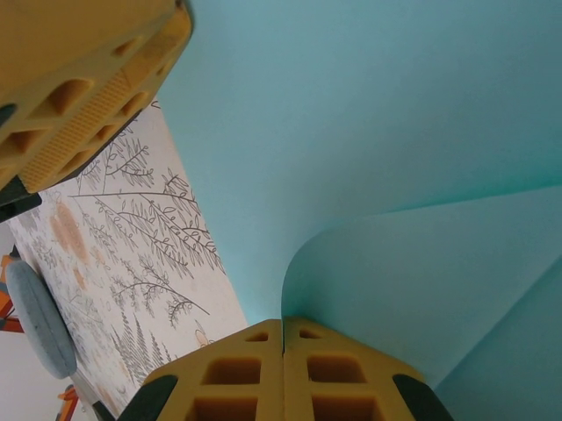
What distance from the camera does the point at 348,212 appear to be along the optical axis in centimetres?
7.1

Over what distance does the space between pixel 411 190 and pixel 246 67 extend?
44 mm

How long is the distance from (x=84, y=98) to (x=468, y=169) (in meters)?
0.071

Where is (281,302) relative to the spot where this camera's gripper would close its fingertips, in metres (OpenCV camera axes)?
(-0.001, -0.008, 0.004)

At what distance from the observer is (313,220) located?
7.9 centimetres

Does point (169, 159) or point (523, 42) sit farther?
point (169, 159)

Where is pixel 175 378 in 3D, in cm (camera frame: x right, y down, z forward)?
(-2.0, 3.1, 6.3)

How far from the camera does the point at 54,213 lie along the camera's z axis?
0.253 meters

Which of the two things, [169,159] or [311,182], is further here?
[169,159]

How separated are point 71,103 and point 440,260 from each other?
0.242 ft

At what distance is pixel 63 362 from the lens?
42.6 centimetres

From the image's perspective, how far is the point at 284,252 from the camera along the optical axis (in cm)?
8.9

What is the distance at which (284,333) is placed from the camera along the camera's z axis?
80mm

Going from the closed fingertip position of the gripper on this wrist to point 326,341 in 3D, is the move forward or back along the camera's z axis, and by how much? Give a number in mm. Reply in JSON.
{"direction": "back", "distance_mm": 17}

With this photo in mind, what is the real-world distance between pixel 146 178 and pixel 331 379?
94 mm

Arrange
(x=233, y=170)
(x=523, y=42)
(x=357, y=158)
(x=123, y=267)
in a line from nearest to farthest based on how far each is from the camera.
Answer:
(x=523, y=42)
(x=357, y=158)
(x=233, y=170)
(x=123, y=267)

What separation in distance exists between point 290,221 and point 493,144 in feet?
0.152

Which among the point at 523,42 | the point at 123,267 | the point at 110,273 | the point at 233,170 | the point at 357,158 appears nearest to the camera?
the point at 523,42

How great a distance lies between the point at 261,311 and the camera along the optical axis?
0.348 feet

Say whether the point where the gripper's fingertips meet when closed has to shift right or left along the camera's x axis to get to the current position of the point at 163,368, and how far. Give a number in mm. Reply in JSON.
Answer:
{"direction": "left", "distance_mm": 24}

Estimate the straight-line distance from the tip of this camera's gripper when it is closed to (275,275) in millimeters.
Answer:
16

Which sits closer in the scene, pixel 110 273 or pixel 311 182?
pixel 311 182

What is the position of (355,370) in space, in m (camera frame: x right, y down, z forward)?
(0.015, 0.033, 0.070)

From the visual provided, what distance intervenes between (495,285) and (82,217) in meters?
0.215

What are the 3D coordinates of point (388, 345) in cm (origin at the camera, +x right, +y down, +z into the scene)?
(2.3, 2.9, 7.3)

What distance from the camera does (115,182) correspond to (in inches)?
5.91

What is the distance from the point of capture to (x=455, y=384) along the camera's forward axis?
0.067 metres
